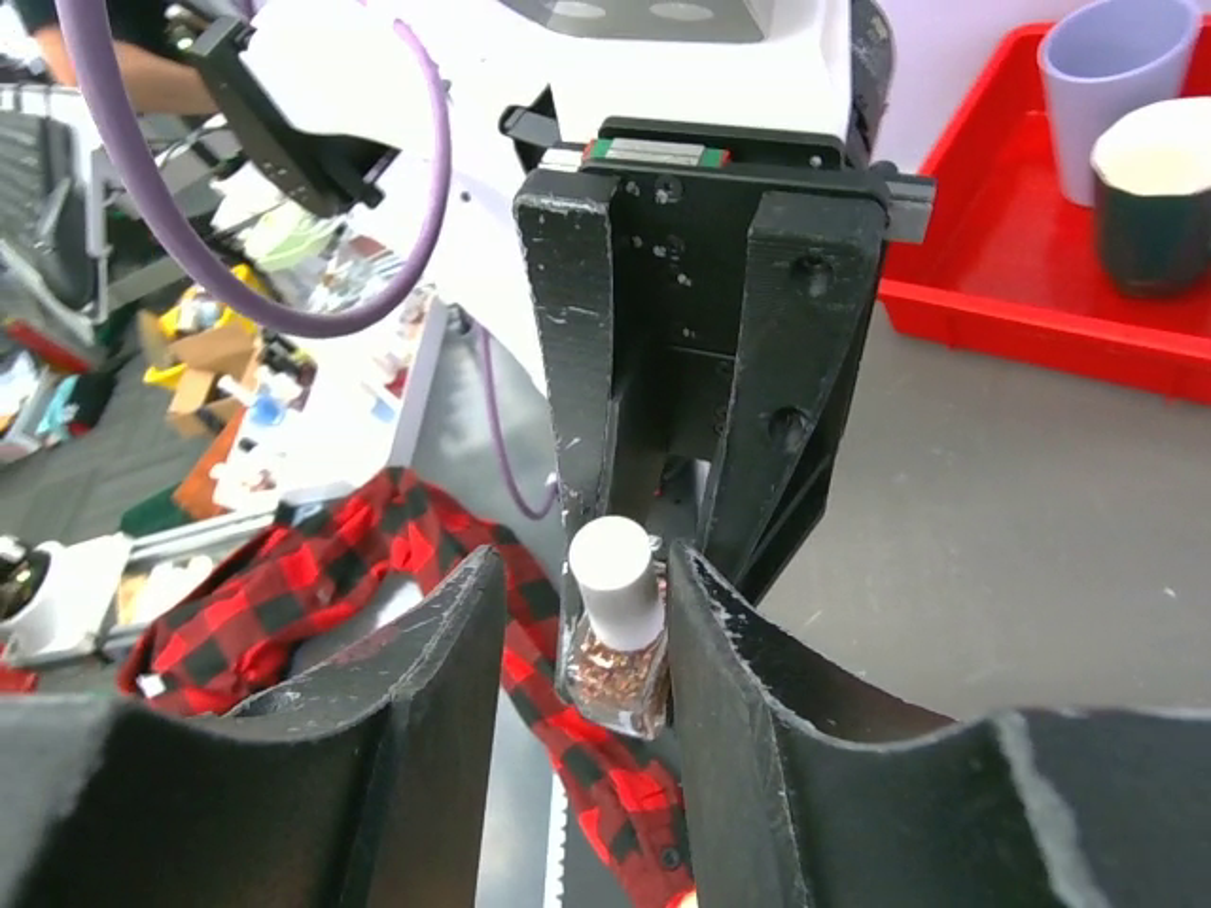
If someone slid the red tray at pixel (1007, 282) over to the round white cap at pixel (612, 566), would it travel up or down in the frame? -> down
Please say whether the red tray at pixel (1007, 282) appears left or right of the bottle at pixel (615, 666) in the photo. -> right
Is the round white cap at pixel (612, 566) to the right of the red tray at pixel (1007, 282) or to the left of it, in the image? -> left
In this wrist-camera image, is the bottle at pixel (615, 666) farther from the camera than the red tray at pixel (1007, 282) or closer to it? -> closer
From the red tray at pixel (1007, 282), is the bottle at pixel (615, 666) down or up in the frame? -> down
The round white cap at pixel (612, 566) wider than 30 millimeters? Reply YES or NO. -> NO
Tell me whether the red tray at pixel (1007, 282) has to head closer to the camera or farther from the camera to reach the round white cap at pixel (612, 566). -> closer
